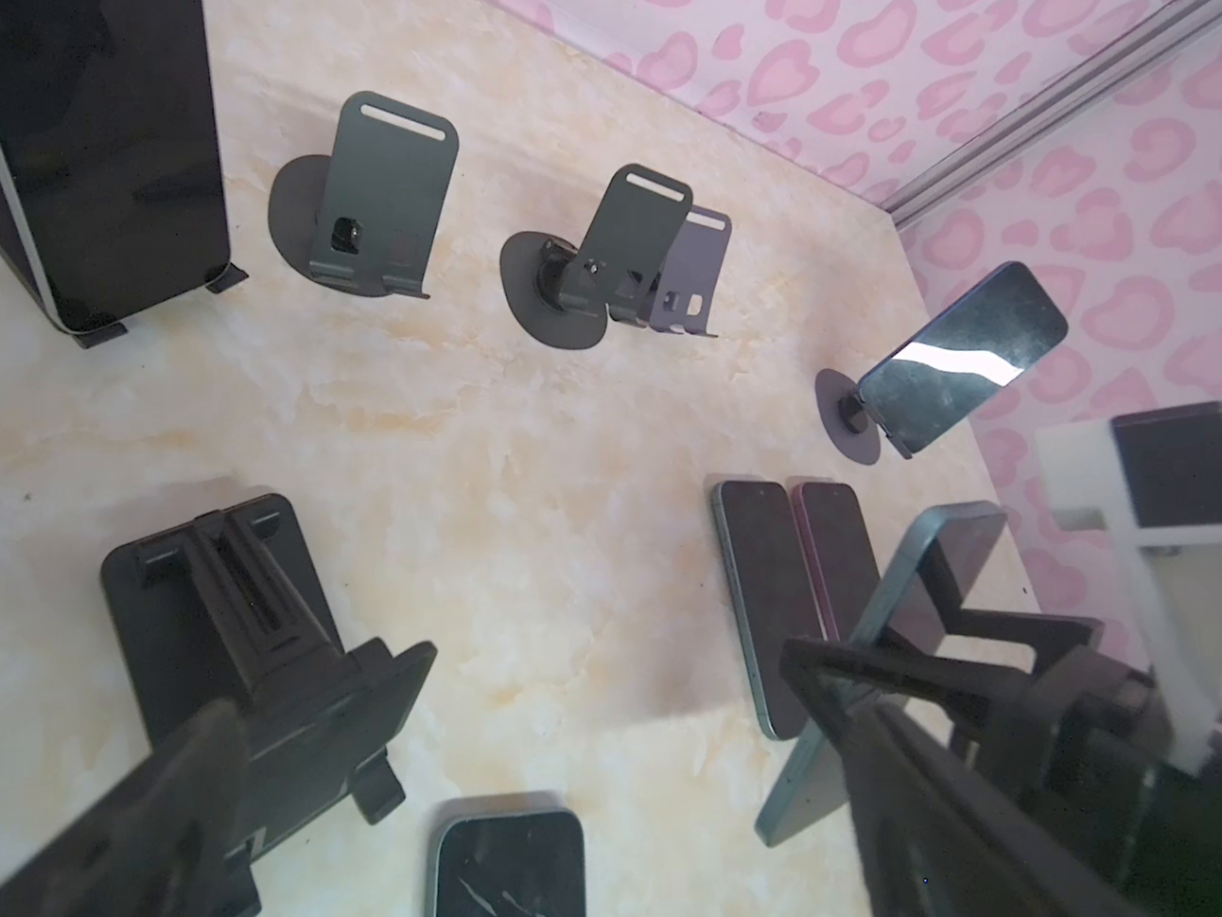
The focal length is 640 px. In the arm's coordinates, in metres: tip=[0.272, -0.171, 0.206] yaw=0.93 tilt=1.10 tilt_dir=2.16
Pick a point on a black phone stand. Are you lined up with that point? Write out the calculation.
Black phone stand: pixel (357, 201)
Going straight down, the gripper lands at: (310, 762)
Gap right in the picture ≈ -0.009 m, after correcting for the viewing angle (in raw pixels, the point is right of the landing spot)
Gap up in the picture ≈ 0.216 m
Picture right, in the arm's axes = (cos(yaw), sin(yaw)) = (cos(0.93), sin(0.93)) = (0.598, 0.802)
Picture up, in the arm's axes = (-sin(yaw), cos(yaw)) = (-0.802, 0.598)
Move = gap right * picture right + gap up * picture up = -0.009 * (0.598, 0.802) + 0.216 * (-0.802, 0.598) = (-0.179, 0.122) m
Goal = tip + move = (0.272, -0.171) + (-0.179, 0.122) = (0.093, -0.049) m
Distance to move = sqrt((-0.179)^2 + 0.122^2) = 0.217 m
Lined up (within 0.02 m)? 0.217 >= 0.02, so no
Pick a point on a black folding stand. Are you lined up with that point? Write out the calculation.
Black folding stand: pixel (640, 275)
Going straight down, the gripper lands at: (310, 762)
Gap right in the picture ≈ 0.157 m
Gap up in the picture ≈ 0.237 m
Picture right, in the arm's axes = (cos(yaw), sin(yaw)) = (cos(0.93), sin(0.93)) = (0.598, 0.802)
Picture up, in the arm's axes = (-sin(yaw), cos(yaw)) = (-0.802, 0.598)
Move = gap right * picture right + gap up * picture up = 0.157 * (0.598, 0.802) + 0.237 * (-0.802, 0.598) = (-0.096, 0.268) m
Goal = tip + move = (0.272, -0.171) + (-0.096, 0.268) = (0.176, 0.097) m
Distance to move = sqrt((-0.096)^2 + 0.268^2) = 0.285 m
Lined up (within 0.02 m)? 0.285 >= 0.02, so no
